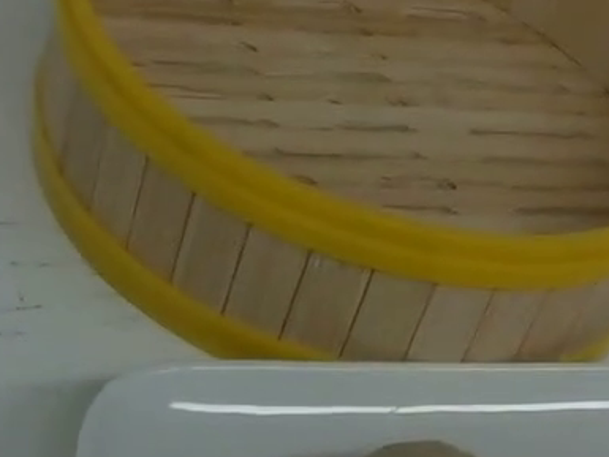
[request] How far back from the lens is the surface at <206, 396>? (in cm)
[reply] The surface at <206, 396> sits about 38.8 cm away.
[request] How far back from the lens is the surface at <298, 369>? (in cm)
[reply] The surface at <298, 369> sits about 39.9 cm away.
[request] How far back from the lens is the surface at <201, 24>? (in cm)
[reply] The surface at <201, 24> sits about 50.4 cm away.
